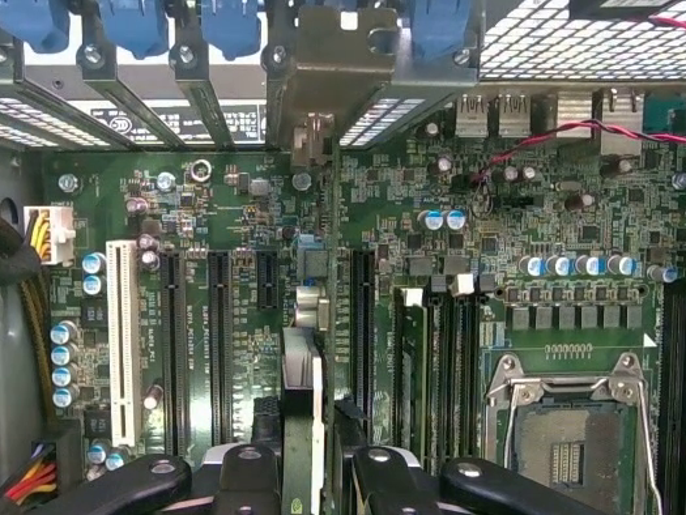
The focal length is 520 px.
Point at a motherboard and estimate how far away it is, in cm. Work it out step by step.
Pixel: (484, 313)
Edge pixels: (51, 273), (662, 331)
Span in pixels = √((662 - 51)² + (331 - 273)²) = 614 px
True span ≈ 27.5 cm
Distance = focal length × true span / span in pixels = 520 × 27.5 / 614 = 23.3 cm
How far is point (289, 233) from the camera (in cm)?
22.5
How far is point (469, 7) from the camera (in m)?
0.100
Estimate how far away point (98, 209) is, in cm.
22.1
